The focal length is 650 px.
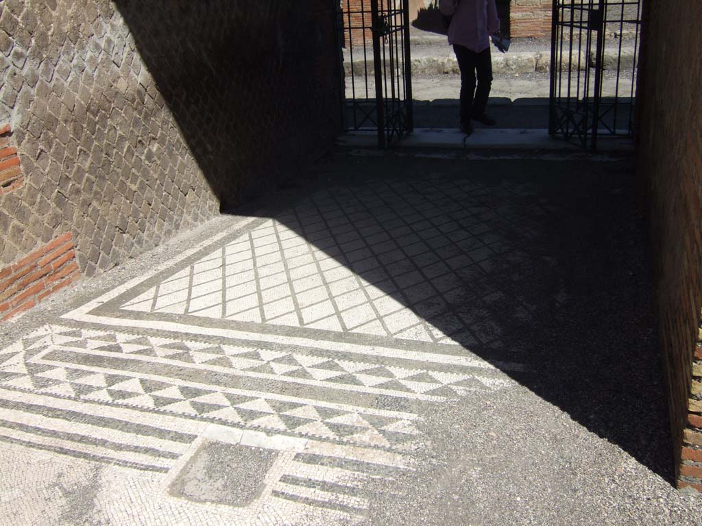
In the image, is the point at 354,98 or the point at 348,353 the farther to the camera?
the point at 354,98

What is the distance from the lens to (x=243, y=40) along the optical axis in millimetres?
6855

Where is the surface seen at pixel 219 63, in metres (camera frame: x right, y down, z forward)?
(-1.30, -1.99, 6.49)

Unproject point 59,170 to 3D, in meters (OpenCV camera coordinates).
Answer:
(-2.16, -0.68, 4.85)

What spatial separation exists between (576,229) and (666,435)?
2.81m

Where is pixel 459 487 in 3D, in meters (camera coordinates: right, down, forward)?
(0.51, 1.06, 3.06)

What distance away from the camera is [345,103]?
10164 mm

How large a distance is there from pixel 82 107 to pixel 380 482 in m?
3.66

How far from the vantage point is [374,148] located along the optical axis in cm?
872

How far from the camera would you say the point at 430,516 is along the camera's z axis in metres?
2.91

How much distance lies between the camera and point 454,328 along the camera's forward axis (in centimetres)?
441

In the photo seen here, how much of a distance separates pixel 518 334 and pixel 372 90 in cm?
977

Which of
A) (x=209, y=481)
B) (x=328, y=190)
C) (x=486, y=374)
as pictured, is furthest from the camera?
(x=328, y=190)

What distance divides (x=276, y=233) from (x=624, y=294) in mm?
3122

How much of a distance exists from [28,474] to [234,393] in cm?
114

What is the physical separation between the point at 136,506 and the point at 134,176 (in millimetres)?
3246

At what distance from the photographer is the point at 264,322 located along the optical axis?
15.2 ft

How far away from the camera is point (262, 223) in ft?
21.4

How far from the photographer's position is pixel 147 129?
5.65 meters

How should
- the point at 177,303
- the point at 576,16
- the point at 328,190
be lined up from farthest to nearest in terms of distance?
the point at 576,16
the point at 328,190
the point at 177,303

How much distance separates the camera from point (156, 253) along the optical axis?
584 centimetres

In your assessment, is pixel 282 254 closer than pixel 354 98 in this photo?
Yes

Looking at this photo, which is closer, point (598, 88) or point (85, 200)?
point (85, 200)
